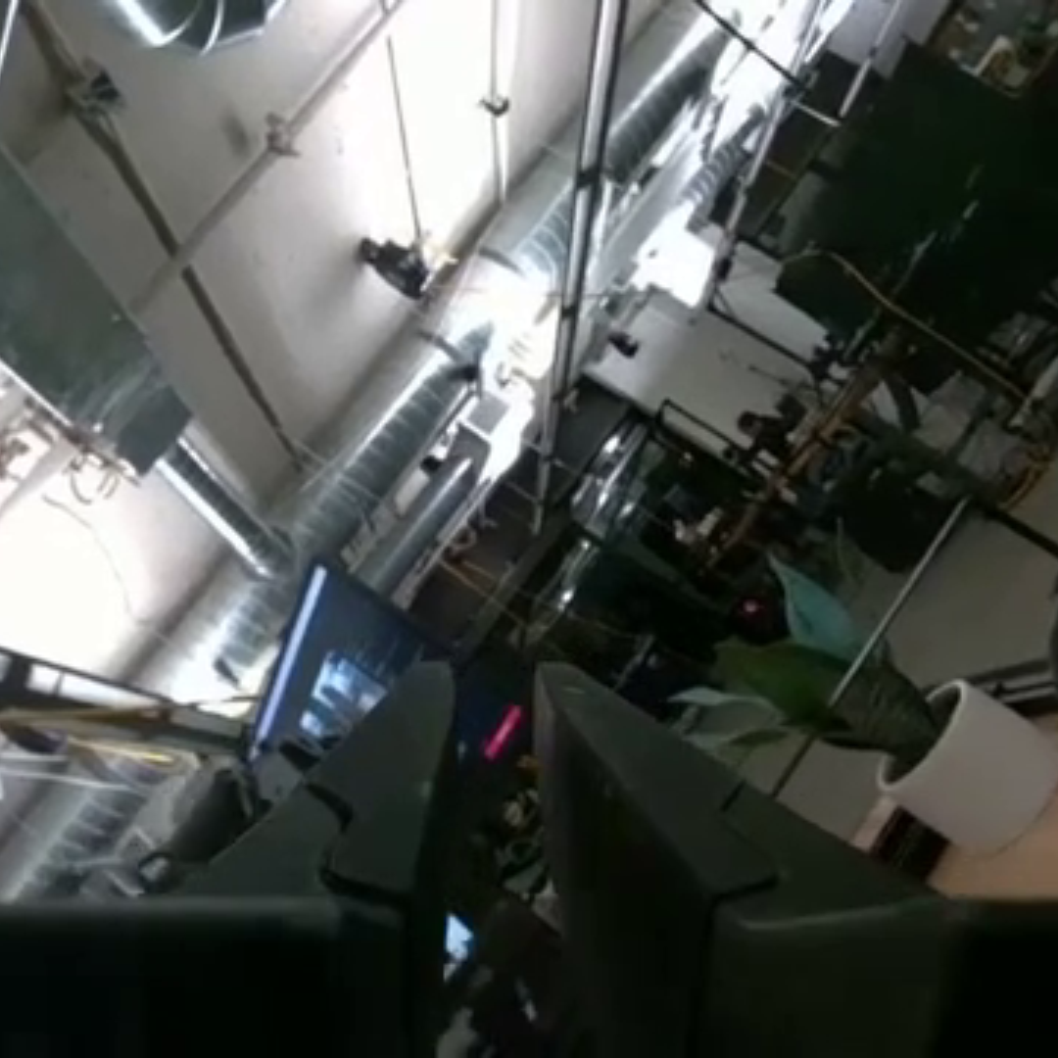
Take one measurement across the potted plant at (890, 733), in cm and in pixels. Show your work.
True size ≈ 22.4 cm
Opposite edges: (718, 658), (1047, 801)
Size in pixels = √((1047 - 718)² + (801 - 658)²) = 359 px
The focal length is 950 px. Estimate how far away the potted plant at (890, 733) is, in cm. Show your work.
Depth = focal length × true size / size in pixels = 950 × 22.4 / 359 = 59.3 cm
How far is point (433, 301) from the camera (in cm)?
500.9
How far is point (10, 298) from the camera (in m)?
2.167
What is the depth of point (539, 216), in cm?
485.2
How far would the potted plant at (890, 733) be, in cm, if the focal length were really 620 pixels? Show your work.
Depth = focal length × true size / size in pixels = 620 × 22.4 / 359 = 38.7 cm
